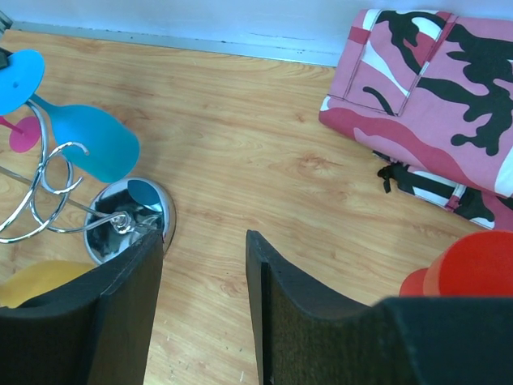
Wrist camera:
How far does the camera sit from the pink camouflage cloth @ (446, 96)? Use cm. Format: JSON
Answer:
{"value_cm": 36.5}
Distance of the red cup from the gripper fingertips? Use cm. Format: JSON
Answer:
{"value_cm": 22.1}
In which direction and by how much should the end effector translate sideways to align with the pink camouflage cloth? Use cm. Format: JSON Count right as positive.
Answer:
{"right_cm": 24.7}
